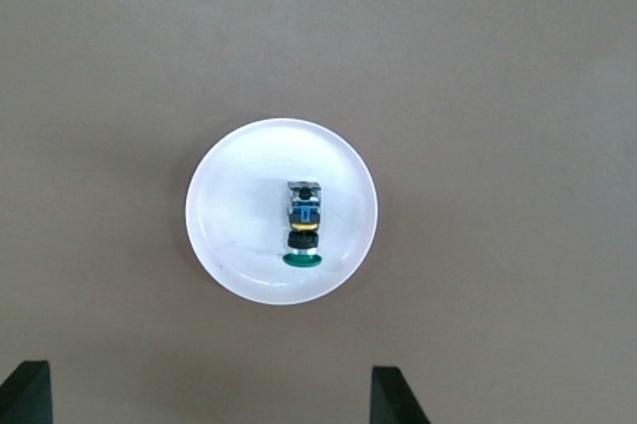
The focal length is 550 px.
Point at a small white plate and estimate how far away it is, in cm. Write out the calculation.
Location: (237, 202)
Edges: (186, 211), (376, 211)
Apparent size = 376 - 186 = 190 px
True size ≈ 18.8 cm
Depth = focal length × true size / apparent size = 550 × 18.8 / 190 = 54.4 cm
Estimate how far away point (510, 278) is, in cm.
56.3
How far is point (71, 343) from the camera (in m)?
0.57
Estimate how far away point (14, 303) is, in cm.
56.4
